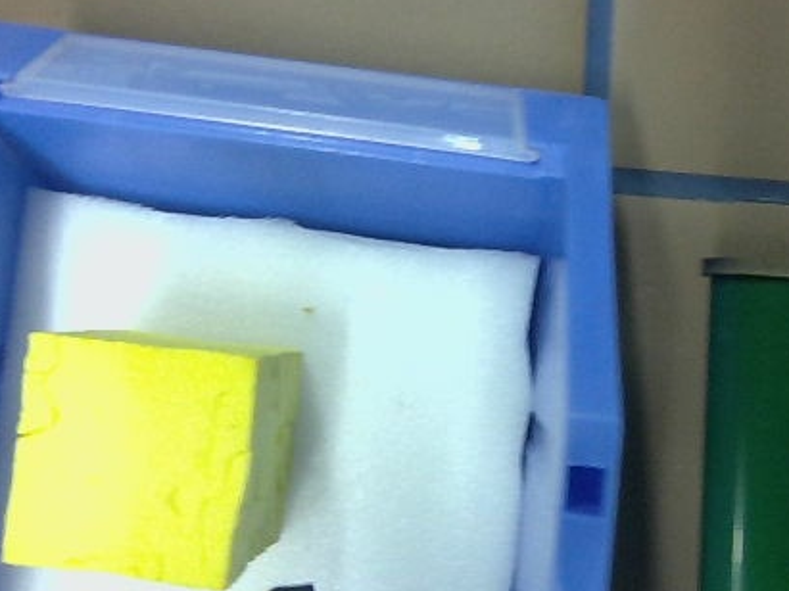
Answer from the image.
Is the yellow block at <152, 451> under 2 inches wide? Format: JSON

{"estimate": false}

For moving the blue bin at <352, 150> to the yellow block at <152, 451>, state the direction in the image: up or down. Format: JSON

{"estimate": "down"}

Direction check: does moving the yellow block at <152, 451> to the blue bin at <352, 150> mean going left or right in the image? Format: JSON

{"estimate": "right"}

